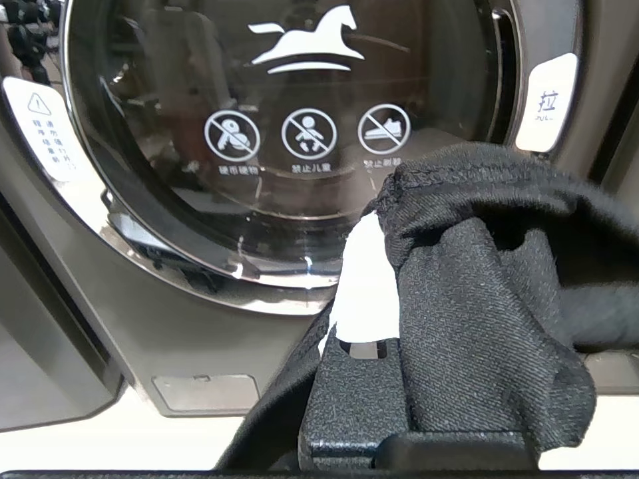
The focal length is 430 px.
1. camera distance: pixel (221, 111) less than pixel (55, 426)?
(a) No (b) Yes
(b) Yes
2. camera distance: pixel (304, 60) less than pixel (42, 307)?
(a) Yes (b) No
(a) Yes
3. camera distance: pixel (219, 430) less than pixel (237, 354)?
(a) No (b) Yes
(a) No
4. What's the length of the vector from pixel (55, 426) to pixel (42, 307)?
(a) 47 cm (b) 31 cm
(b) 31 cm
5. Report the depth value at pixel (16, 391).
(a) 71 cm (b) 39 cm
(a) 71 cm
6. In the actual world, pixel (16, 391) is how far from pixel (237, 354)?
(a) 89 cm (b) 36 cm (c) 57 cm (d) 140 cm
(b) 36 cm
7. How far is pixel (219, 430) located from pixel (304, 60)?
(a) 30 cm (b) 14 cm (c) 145 cm (d) 66 cm
(d) 66 cm
